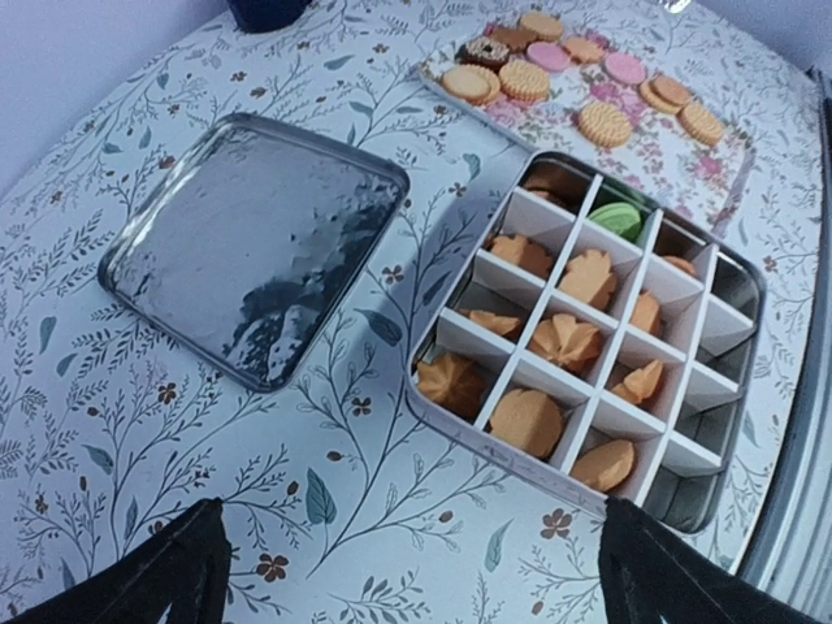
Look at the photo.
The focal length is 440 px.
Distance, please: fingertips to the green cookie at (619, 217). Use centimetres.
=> Approx. 23.2 centimetres.
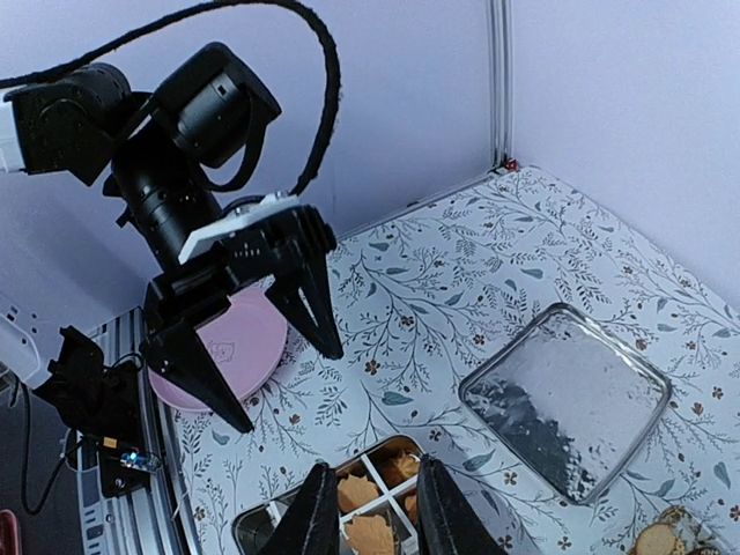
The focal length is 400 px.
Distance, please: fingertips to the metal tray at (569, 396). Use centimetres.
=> Approx. 34.6 centimetres.
